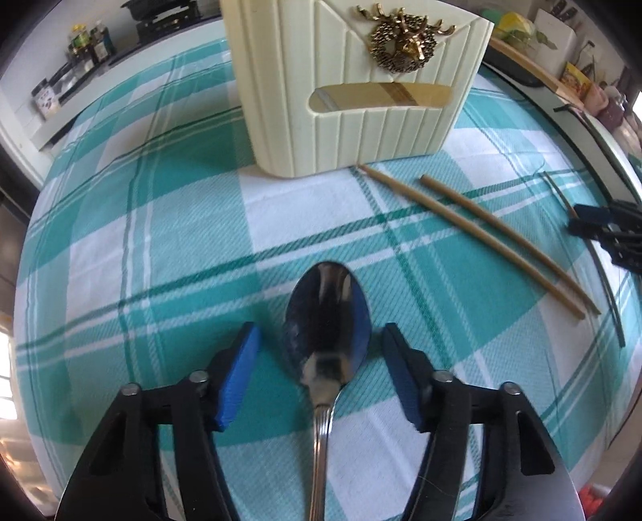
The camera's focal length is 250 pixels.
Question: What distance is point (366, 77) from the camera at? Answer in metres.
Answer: Its depth is about 0.098 metres.

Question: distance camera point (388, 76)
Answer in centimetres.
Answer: Its depth is about 9.9 centimetres.

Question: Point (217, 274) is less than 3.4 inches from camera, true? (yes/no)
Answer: No.

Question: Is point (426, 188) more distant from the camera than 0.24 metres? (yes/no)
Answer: No.

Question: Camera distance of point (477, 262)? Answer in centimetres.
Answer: Estimated at 13.6 centimetres.

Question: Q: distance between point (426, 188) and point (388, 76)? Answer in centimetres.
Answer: ~8.5 centimetres

